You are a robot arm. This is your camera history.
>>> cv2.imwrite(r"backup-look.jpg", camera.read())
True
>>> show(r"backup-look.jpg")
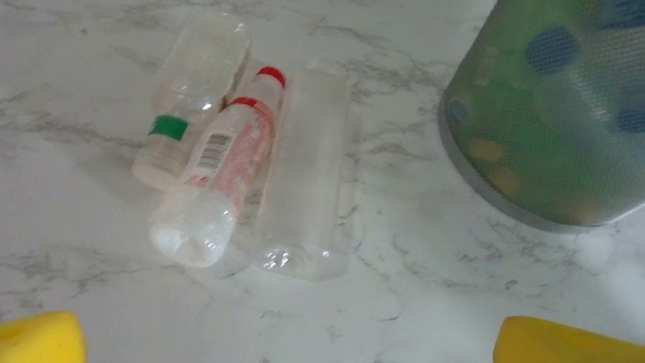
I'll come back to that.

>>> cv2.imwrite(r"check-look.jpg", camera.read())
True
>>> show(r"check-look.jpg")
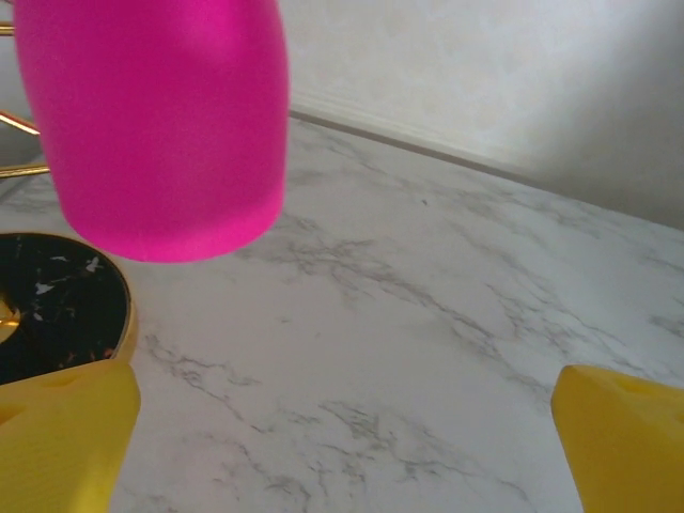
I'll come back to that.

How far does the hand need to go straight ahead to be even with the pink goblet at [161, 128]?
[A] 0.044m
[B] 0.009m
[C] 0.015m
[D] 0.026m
A

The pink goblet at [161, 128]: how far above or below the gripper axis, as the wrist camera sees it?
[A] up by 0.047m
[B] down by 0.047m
A

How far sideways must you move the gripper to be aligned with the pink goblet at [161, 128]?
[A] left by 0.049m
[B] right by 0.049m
A

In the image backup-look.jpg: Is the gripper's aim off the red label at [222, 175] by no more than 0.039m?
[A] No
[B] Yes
A

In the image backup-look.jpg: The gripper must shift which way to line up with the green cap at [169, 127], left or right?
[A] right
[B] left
B

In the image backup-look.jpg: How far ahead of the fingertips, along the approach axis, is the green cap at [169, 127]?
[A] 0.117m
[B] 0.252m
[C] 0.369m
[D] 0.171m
B

